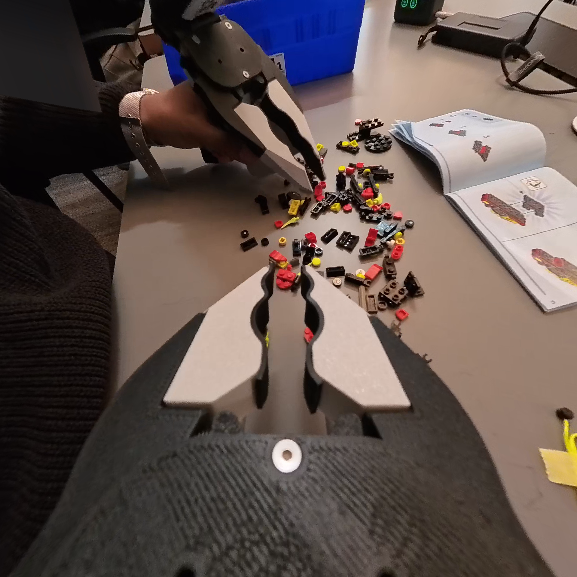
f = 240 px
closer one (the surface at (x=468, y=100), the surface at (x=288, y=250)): the surface at (x=288, y=250)
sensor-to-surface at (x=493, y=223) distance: 21.7 centimetres
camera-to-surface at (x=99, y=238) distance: 134.2 centimetres
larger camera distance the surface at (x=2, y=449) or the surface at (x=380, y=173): the surface at (x=380, y=173)
